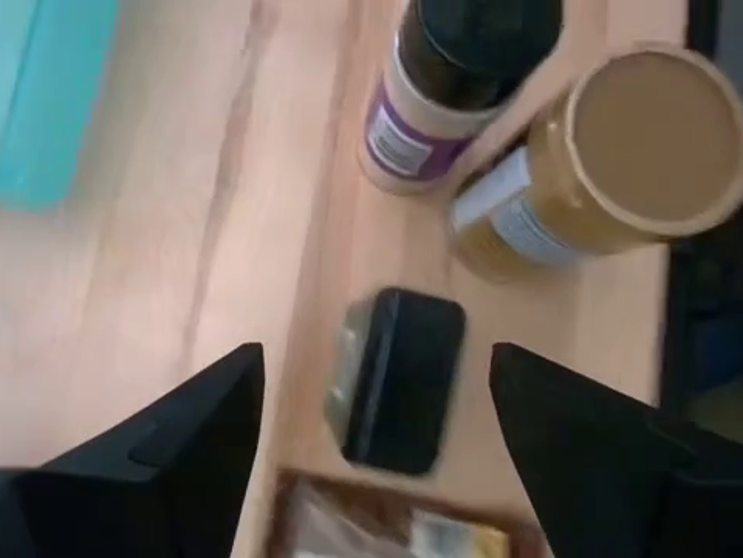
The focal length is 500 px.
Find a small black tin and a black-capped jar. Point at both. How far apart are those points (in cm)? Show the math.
Small black tin: at (400, 380), depth ≈ 15.5 cm
Black-capped jar: at (449, 70), depth ≈ 14.3 cm
Difference in the image plane ≈ 9.1 cm
Depth difference = 15.5 - 14.3 = 1.2 cm
Distance = sqrt(difference in the image plane^2 + depth difference^2) = sqrt(9.1^2 + 1.2^2) = 9.2 cm
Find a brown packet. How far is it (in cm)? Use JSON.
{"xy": [387, 533], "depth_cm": 22.2}
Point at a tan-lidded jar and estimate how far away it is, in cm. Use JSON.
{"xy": [618, 155], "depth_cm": 14.1}
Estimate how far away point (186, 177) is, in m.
0.24
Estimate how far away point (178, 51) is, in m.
0.25
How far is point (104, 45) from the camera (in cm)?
24.2
